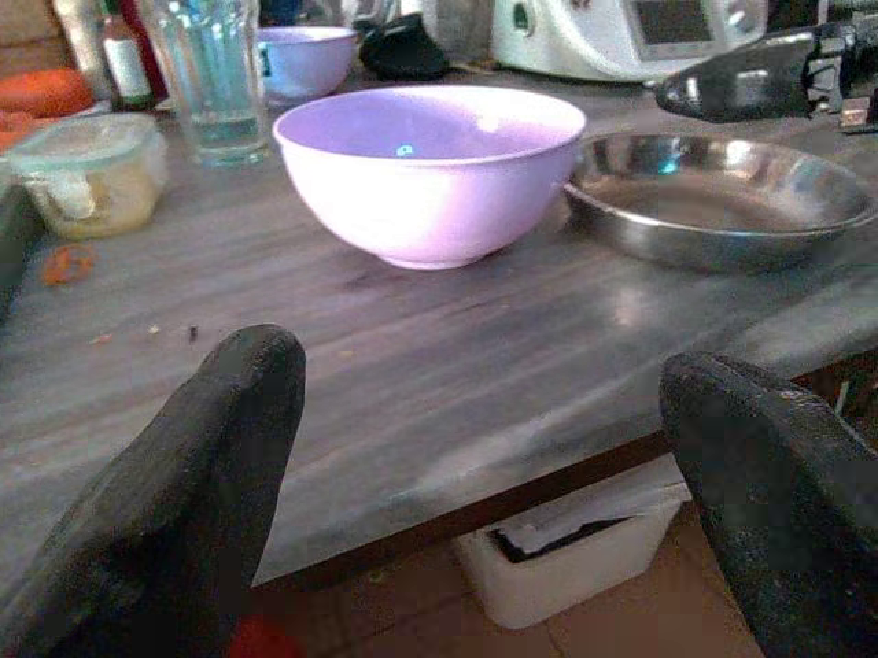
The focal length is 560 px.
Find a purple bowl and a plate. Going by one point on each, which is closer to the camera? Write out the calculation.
Purple bowl: pixel (428, 165), depth ~ 19.6 cm
Plate: pixel (714, 199), depth ~ 30.9 cm
Comparison: 19.6 < 30.9
Answer: purple bowl
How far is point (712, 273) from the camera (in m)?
0.251
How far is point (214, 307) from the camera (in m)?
0.240
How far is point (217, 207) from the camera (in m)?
0.338
